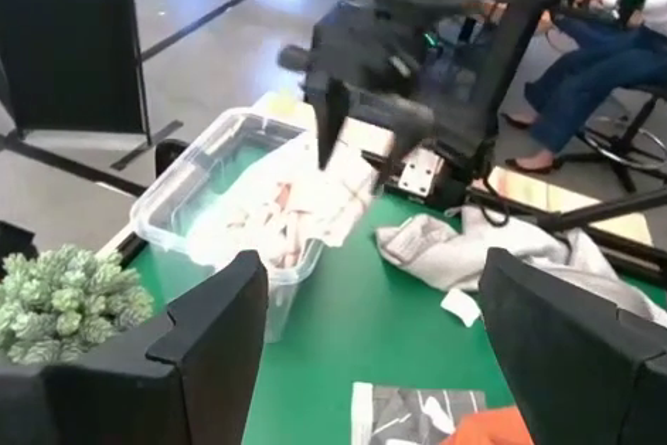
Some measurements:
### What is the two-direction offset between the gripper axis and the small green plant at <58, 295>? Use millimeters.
228 millimeters left and 145 millimeters down

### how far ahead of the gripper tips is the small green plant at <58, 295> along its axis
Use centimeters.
Approximately 22 centimeters

